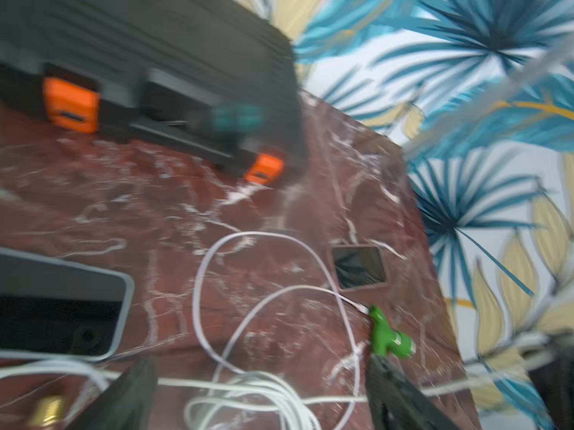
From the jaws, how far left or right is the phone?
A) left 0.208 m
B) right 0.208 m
A
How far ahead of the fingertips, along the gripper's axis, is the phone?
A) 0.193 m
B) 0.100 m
B
